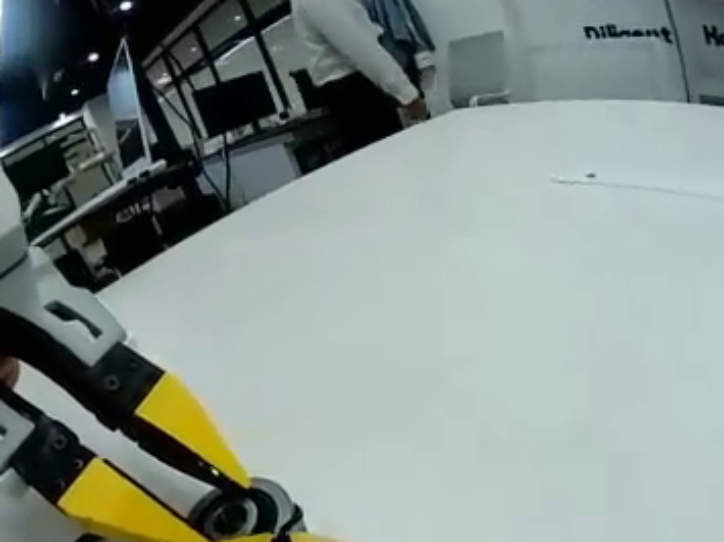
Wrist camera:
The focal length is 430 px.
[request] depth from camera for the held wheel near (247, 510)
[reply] about 122 mm
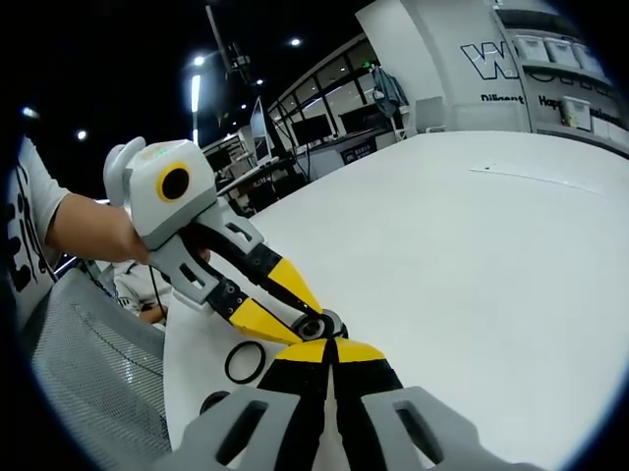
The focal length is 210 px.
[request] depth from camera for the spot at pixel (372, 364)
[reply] about 74 mm
